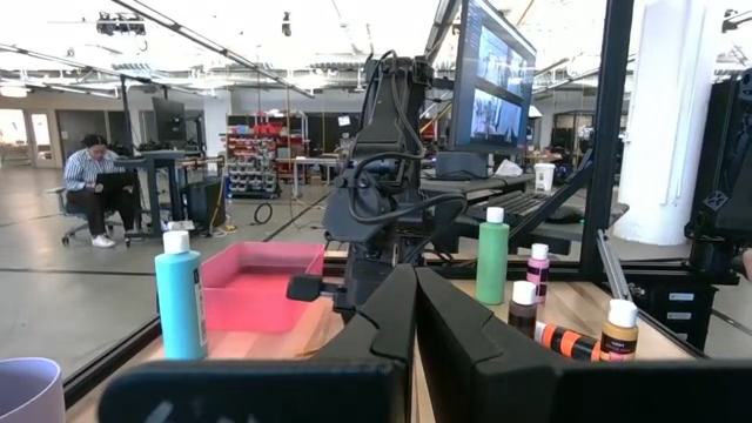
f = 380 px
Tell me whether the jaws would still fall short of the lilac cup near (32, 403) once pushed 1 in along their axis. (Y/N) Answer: Y.
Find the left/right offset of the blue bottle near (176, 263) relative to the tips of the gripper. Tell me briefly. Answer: It's 9.6 in left.
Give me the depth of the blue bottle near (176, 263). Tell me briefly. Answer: The depth is 17.1 in.
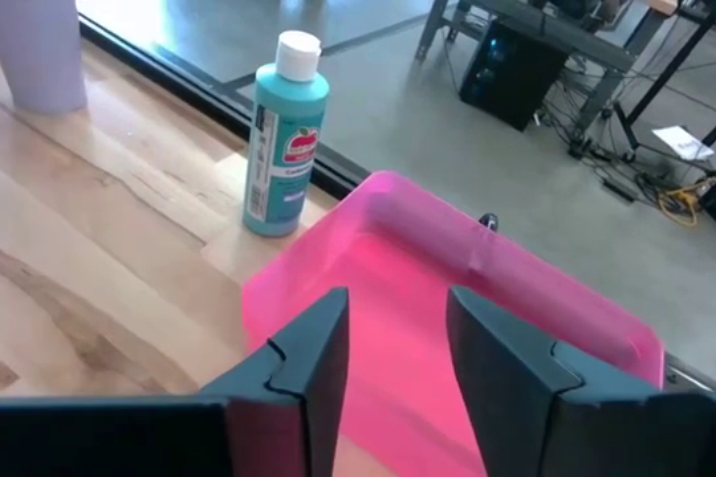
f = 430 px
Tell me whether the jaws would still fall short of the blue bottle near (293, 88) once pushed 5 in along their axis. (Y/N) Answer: Y.
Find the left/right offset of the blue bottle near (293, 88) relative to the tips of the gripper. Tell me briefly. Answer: It's 2.3 in left.
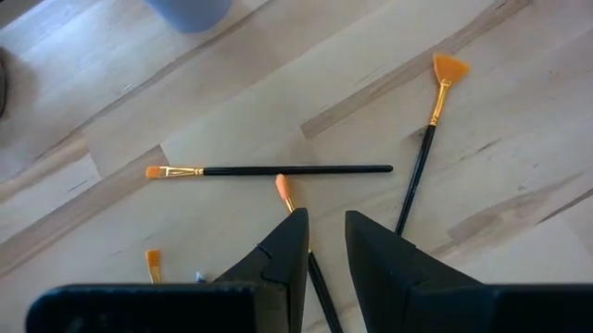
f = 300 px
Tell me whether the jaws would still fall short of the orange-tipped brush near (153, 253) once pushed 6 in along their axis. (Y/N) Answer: N.
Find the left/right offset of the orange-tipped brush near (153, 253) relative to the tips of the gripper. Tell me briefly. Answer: It's 4.5 in left.
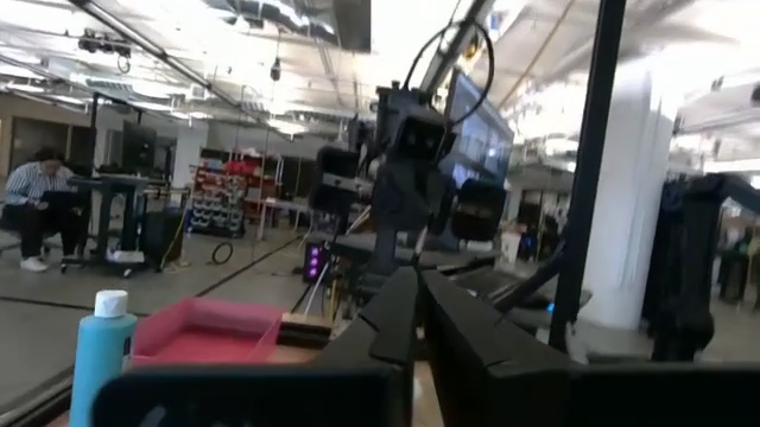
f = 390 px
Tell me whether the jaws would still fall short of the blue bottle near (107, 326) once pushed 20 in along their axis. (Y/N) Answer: N.
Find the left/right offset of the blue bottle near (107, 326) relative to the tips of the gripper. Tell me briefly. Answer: It's 11.3 in left.
